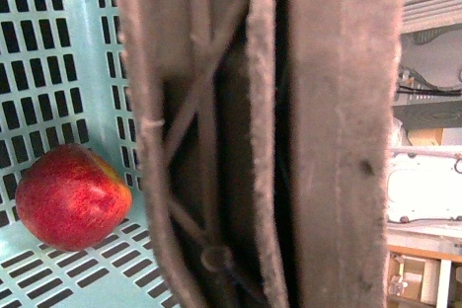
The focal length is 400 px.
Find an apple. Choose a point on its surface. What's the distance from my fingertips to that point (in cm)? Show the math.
Where the fingertips would meet: at (266, 262), depth ≈ 10.2 cm
Apple: at (72, 197), depth ≈ 26.0 cm
Ahead = object depth − fingertip depth = 26.0 − 10.2 = 15.8 cm
Right of the fingertips ≈ -11.4 cm
Down from the fingertips ≈ -0.9 cm
Total distance = √(ahead² + right² + down²) = √(15.8² + (-11.4)² + (-0.9)²) = 19.5 cm
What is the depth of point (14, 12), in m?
0.27
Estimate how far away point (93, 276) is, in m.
0.28
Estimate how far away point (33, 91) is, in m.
0.29
